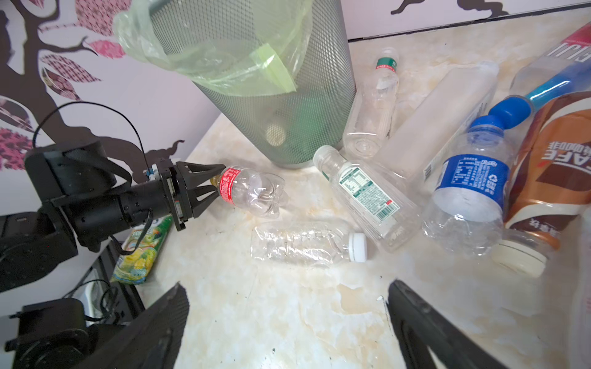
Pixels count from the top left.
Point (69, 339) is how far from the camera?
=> About 26 cm
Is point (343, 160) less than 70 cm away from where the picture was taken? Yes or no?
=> Yes
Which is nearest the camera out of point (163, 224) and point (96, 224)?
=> Point (96, 224)
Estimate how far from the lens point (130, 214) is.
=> About 29 cm
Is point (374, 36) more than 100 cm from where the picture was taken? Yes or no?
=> No
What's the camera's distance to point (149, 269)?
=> About 42 cm
